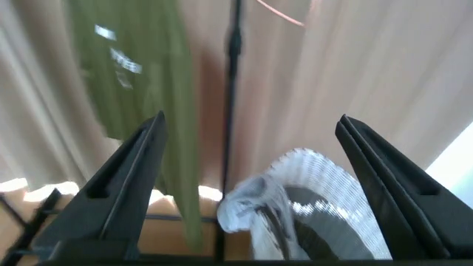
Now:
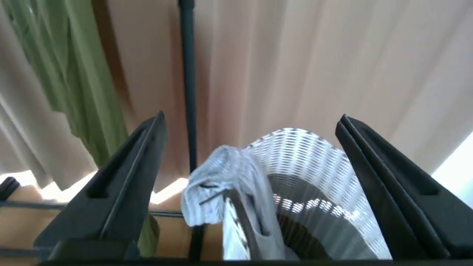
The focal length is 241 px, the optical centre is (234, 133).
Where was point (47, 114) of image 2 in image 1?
[98, 140]
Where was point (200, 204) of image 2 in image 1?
[237, 215]
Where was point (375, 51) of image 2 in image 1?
[368, 87]
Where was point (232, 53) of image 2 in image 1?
[253, 91]
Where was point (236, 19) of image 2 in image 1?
[257, 67]
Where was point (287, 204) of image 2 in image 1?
[299, 210]
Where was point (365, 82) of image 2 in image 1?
[360, 110]
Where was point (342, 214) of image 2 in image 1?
[343, 219]
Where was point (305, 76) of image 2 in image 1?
[311, 106]
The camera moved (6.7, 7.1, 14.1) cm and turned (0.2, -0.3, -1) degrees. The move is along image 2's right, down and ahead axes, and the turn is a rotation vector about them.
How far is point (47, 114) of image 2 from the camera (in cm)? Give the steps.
In image 1: (98, 140)
Lens distortion: small
Corrected for the turn = (98, 140) rotated by (-0.2, 0.3, 1) degrees = (100, 138)
Parallax in x = 100 - 47 = 53 px
Pixels from centre = 100 - 234 = -134 px
Depth = (focal length × move right - pixels from centre × move ahead) / parallax = (241 × 6.7 - (-134) × 14.1) / 53 = (1614.7 - (-1889.4)) / 53 = 3504.1 / 53 = 66.1 cm
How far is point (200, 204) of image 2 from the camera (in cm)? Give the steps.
In image 1: (237, 215)
Lens distortion: small
Corrected for the turn = (237, 215) rotated by (-0.2, 0.3, 1) degrees = (237, 216)
Parallax in x = 237 - 200 = 37 px
Pixels from centre = 237 - 234 = 3 px
Depth = (focal length × move right - pixels from centre × move ahead) / parallax = (241 × 6.7 - 3 × 14.1) / 37 = (1614.7 - 42.3) / 37 = 1572.4 / 37 = 42.5 cm
